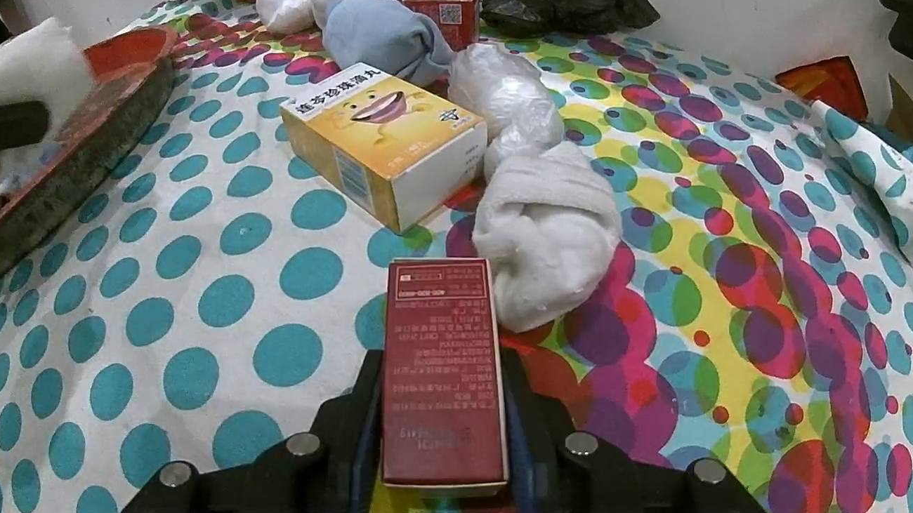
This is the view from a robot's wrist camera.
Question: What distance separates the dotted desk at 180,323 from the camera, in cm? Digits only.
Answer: 14.4

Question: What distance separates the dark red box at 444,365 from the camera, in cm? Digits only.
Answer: 10.0

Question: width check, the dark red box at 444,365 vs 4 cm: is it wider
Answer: nope

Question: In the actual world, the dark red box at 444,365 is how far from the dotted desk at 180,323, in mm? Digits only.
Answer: 111

